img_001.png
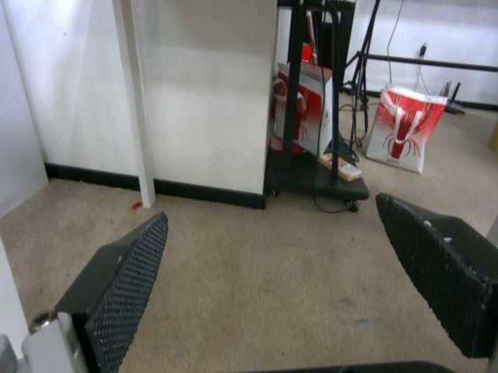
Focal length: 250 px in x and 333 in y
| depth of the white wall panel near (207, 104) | 88.6 centimeters. |
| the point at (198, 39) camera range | 81.1 centimeters. |
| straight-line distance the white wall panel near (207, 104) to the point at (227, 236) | 35.2 centimeters. |
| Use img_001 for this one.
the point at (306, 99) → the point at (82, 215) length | 90.6 centimeters. |
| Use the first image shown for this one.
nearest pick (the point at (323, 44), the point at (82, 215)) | The point at (82, 215). |
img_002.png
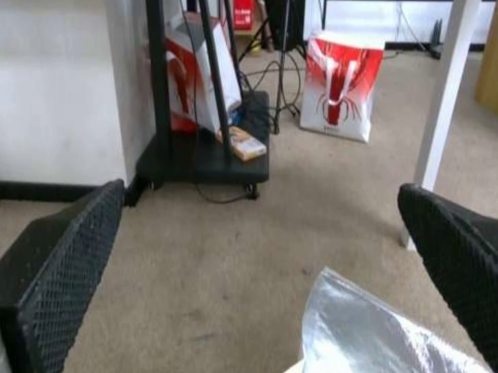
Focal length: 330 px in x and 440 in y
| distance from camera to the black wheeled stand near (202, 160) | 109.4 centimeters. |
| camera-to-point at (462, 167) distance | 130.5 centimeters. |
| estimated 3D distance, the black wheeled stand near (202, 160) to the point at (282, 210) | 28.7 centimeters. |
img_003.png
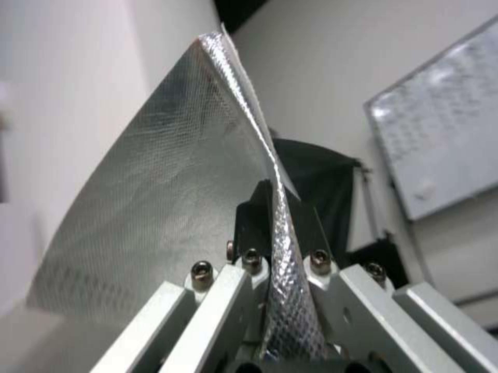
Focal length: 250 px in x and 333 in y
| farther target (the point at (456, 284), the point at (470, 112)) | The point at (456, 284). |
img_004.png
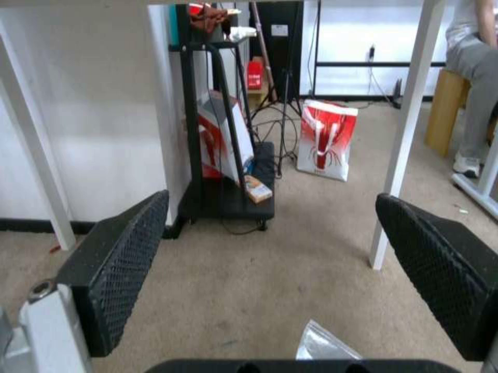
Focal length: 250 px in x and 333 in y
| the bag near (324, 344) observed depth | 39.5 centimeters. |
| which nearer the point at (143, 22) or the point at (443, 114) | The point at (143, 22). |
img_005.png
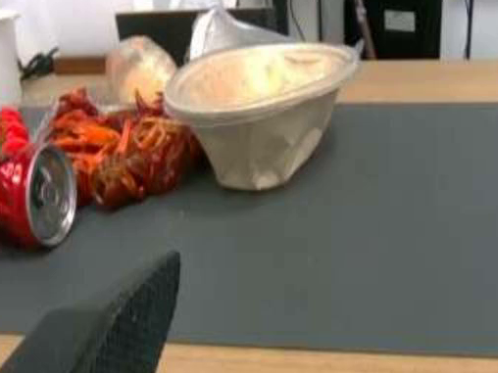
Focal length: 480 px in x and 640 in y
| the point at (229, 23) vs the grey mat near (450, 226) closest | The grey mat near (450, 226). |
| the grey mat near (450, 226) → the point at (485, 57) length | 273.8 centimeters. |
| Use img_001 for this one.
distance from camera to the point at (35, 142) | 94.5 centimeters. |
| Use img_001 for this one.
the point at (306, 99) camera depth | 103.0 centimeters. |
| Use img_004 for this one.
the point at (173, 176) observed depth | 106.9 centimeters. |
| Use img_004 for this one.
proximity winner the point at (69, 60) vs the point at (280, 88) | The point at (69, 60). |
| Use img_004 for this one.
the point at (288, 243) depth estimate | 106.5 centimeters. |
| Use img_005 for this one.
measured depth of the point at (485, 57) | 268.5 centimeters. |
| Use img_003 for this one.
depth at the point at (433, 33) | 232.5 centimeters. |
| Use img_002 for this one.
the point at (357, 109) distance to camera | 138.4 centimeters. |
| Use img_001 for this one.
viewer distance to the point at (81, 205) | 93.1 centimeters. |
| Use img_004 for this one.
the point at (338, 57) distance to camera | 274.3 centimeters. |
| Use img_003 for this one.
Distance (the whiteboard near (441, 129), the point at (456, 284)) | 107.6 centimeters. |
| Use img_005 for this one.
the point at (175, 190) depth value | 43.2 centimeters. |
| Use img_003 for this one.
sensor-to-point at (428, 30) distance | 234.5 centimeters. |
